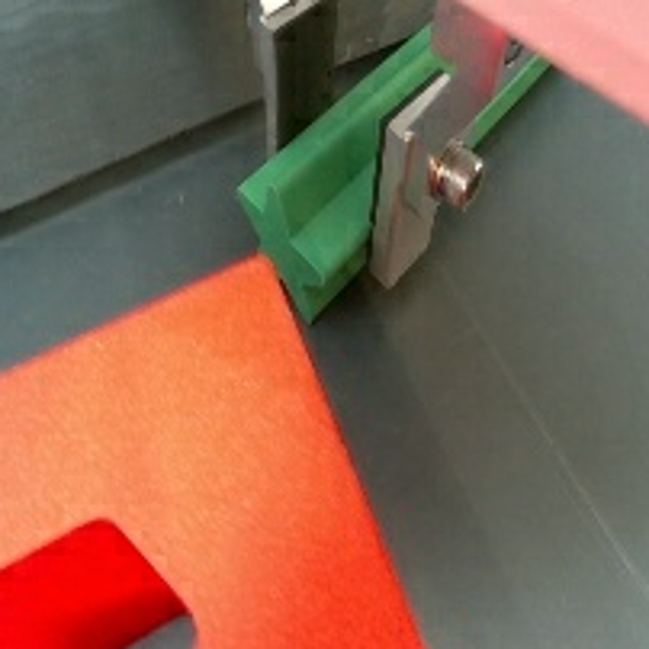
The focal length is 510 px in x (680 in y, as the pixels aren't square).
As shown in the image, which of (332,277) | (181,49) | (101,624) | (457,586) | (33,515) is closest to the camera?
(33,515)

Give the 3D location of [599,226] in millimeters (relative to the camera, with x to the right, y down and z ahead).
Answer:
(86, -23, 158)

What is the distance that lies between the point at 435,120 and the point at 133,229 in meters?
0.101

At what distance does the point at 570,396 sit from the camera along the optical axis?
133 mm

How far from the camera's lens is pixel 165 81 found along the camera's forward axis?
0.165 meters

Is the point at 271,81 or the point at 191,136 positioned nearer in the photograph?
the point at 271,81

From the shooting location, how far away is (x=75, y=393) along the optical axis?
0.079 meters

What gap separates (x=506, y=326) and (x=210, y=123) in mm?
110

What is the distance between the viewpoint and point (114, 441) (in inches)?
2.97

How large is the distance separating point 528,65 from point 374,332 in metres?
0.094

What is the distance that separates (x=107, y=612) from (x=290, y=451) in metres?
0.046

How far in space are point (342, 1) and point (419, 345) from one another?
0.101 meters

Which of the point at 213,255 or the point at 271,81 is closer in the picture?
the point at 271,81

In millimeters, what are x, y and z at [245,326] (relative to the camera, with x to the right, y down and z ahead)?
(-13, 0, 84)

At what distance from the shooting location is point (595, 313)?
0.144 meters

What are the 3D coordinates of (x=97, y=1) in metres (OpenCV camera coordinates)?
(-0.072, -0.077, 0.155)

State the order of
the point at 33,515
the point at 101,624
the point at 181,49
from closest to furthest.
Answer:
the point at 33,515, the point at 101,624, the point at 181,49

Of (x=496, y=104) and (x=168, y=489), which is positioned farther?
(x=496, y=104)

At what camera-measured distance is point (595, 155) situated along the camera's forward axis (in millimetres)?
172

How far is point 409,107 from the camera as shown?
11.1 cm

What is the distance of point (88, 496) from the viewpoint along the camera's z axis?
0.236 feet

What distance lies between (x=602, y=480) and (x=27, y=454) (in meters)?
0.123

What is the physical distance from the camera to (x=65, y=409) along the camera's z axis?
78mm
